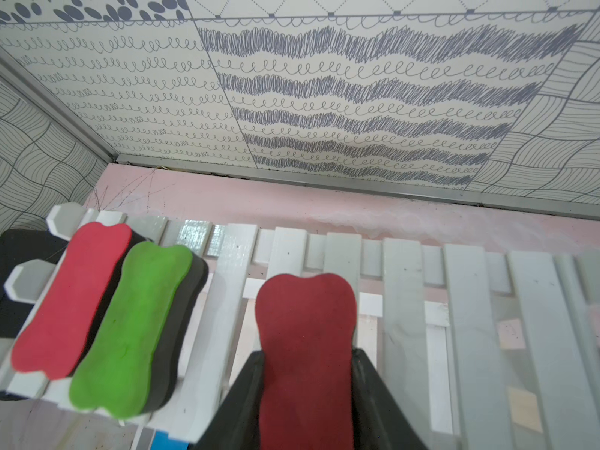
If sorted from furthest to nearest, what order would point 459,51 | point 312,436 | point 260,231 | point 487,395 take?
1. point 459,51
2. point 260,231
3. point 487,395
4. point 312,436

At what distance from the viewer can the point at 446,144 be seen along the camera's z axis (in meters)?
0.381

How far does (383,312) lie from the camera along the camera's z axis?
0.407 ft

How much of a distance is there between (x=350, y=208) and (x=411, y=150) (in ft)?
0.445

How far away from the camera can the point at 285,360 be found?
0.089 m

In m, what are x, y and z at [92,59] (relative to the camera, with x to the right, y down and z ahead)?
(-0.329, -0.244, 0.399)

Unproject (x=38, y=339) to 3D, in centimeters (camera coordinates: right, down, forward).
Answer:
(-12.2, 5.0, 12.0)

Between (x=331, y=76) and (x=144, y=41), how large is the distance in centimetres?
26.5

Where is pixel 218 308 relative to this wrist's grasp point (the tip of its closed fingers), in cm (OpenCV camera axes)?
(-4.5, -0.8, 3.8)

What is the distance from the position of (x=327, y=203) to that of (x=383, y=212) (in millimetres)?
102

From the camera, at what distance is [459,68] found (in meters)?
0.283

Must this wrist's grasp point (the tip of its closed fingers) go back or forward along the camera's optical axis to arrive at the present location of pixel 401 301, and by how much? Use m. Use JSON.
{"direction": "forward", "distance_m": 0.028}

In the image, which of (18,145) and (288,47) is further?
(18,145)

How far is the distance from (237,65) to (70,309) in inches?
13.07

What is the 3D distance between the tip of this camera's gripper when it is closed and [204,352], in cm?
5.9

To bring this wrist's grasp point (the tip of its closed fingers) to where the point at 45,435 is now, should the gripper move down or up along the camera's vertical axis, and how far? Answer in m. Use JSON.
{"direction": "down", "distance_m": 0.240}

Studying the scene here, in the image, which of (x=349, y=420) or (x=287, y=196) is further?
(x=287, y=196)

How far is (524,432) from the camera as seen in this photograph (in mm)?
99

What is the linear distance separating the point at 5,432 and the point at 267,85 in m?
0.623

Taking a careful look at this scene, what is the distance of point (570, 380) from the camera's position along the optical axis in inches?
3.97

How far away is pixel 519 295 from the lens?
118 mm

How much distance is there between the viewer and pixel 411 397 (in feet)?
0.354

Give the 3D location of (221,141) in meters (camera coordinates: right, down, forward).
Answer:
(-0.157, -0.155, 0.503)

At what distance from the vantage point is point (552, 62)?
0.846 ft

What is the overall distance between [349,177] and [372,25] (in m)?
0.265

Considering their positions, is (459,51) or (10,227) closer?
(459,51)

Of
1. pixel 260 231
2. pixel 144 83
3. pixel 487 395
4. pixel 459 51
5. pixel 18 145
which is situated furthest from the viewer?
pixel 18 145
